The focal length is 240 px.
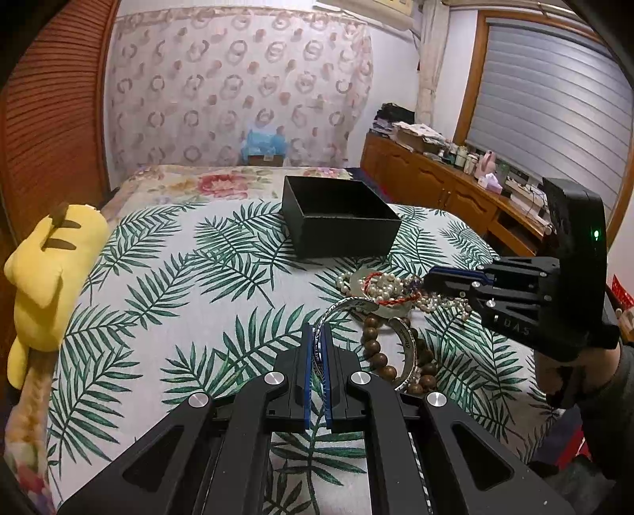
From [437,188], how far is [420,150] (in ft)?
1.215

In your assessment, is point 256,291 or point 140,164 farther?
point 140,164

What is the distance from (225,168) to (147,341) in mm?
1342

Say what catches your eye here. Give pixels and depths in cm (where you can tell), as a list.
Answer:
- palm-leaf cover [178,296]: 21.2 cm
- wooden cabinet [436,185]: 147.5 cm
- yellow plush toy [47,277]
- silver cuff bangle [409,344]

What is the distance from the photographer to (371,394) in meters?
0.070

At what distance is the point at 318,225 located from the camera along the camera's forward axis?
0.850ft

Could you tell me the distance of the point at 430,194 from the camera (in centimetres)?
153.8

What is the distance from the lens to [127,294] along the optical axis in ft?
0.647

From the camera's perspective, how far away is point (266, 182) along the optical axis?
3.932ft

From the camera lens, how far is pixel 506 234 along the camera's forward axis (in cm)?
103.5

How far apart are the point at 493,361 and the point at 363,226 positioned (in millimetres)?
222

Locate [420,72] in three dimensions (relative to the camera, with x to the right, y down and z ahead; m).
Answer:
(0.975, -1.868, 1.580)

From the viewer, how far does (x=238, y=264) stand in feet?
0.857

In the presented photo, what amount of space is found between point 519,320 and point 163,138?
7.521 feet

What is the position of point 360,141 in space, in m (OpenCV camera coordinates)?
(0.430, -1.276, 2.156)

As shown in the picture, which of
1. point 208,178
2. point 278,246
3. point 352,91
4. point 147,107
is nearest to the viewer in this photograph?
point 278,246

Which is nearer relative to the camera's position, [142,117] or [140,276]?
[140,276]

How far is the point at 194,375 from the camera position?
0.158 meters
